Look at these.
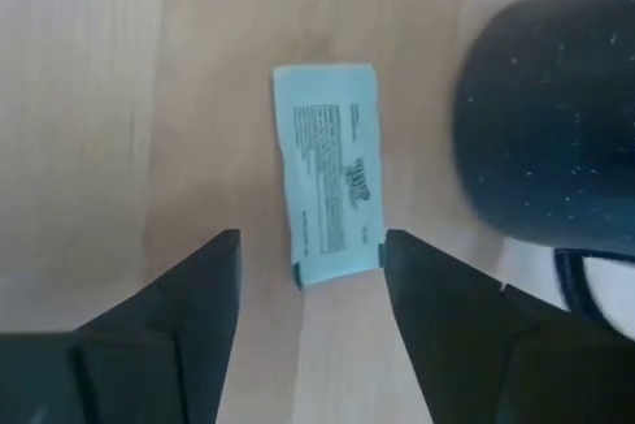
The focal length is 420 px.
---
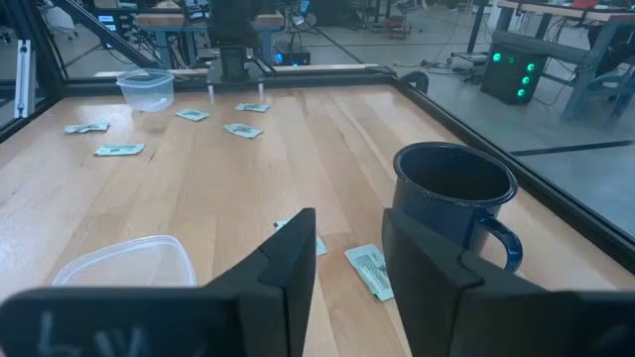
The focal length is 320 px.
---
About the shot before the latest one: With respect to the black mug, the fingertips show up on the left side of the frame.
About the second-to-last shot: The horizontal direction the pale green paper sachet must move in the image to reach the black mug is right.
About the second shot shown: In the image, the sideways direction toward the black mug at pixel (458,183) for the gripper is right.
